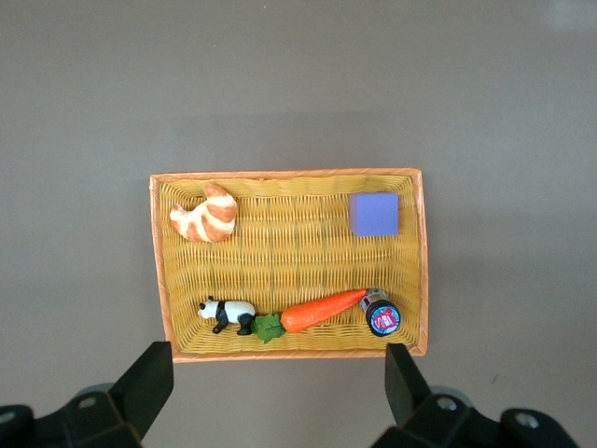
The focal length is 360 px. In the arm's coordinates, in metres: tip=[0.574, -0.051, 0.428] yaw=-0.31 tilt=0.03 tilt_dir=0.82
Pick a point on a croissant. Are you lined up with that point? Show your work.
Croissant: pixel (205, 213)
Where the gripper would land: (292, 249)
Gap right in the image ≈ -0.127 m
Gap up in the image ≈ 0.062 m
Image right, in the arm's axes = (cos(yaw), sin(yaw)) = (cos(-0.31), sin(-0.31)) = (0.952, -0.305)
Image up, in the arm's axes = (-sin(yaw), cos(yaw)) = (0.305, 0.952)
Move = gap right × image right + gap up × image up = -0.127 × (0.952, -0.305) + 0.062 × (0.305, 0.952) = (-0.102, 0.098) m
Target = tip + move = (0.574, -0.051) + (-0.102, 0.098) = (0.472, 0.047) m
Length of the move = √((-0.102)² + 0.098²) = 0.141 m
Lined up (within 0.02 m)? 0.141 ≥ 0.02, so no
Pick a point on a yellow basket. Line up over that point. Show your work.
Yellow basket: pixel (288, 257)
Where the gripper would land: (292, 249)
Gap right in the image ≈ -0.006 m
Gap up in the image ≈ -0.013 m
Image right, in the arm's axes = (cos(yaw), sin(yaw)) = (cos(-0.31), sin(-0.31)) = (0.952, -0.305)
Image up, in the arm's axes = (-sin(yaw), cos(yaw)) = (0.305, 0.952)
Move = gap right × image right + gap up × image up = -0.006 × (0.952, -0.305) + (-0.013) × (0.305, 0.952) = (-0.010, -0.011) m
Target = tip + move = (0.574, -0.051) + (-0.010, -0.011) = (0.564, -0.062) m
Length of the move = √((-0.010)² + (-0.011)²) = 0.015 m
Already lined up (within 0.02 m)? 0.015 < 0.02, so yes
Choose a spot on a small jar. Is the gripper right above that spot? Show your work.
Small jar: pixel (381, 312)
Where the gripper would land: (292, 249)
Gap right in the image ≈ 0.127 m
Gap up in the image ≈ -0.082 m
Image right, in the arm's axes = (cos(yaw), sin(yaw)) = (cos(-0.31), sin(-0.31)) = (0.952, -0.305)
Image up, in the arm's axes = (-sin(yaw), cos(yaw)) = (0.305, 0.952)
Move = gap right × image right + gap up × image up = 0.127 × (0.952, -0.305) + (-0.082) × (0.305, 0.952) = (0.096, -0.117) m
Target = tip + move = (0.574, -0.051) + (0.096, -0.117) = (0.670, -0.168) m
Length of the move = √(0.096² + (-0.117)²) = 0.151 m
Lined up (within 0.02 m)? 0.151 ≥ 0.02, so no
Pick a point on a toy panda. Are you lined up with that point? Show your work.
Toy panda: pixel (224, 312)
Where the gripper would land: (292, 249)
Gap right in the image ≈ -0.109 m
Gap up in the image ≈ -0.094 m
Image right, in the arm's axes = (cos(yaw), sin(yaw)) = (cos(-0.31), sin(-0.31)) = (0.952, -0.305)
Image up, in the arm's axes = (-sin(yaw), cos(yaw)) = (0.305, 0.952)
Move = gap right × image right + gap up × image up = -0.109 × (0.952, -0.305) + (-0.094) × (0.305, 0.952) = (-0.132, -0.056) m
Target = tip + move = (0.574, -0.051) + (-0.132, -0.056) = (0.442, -0.107) m
Length of the move = √((-0.132)² + (-0.056)²) = 0.143 m
Lined up (within 0.02 m)? 0.143 ≥ 0.02, so no
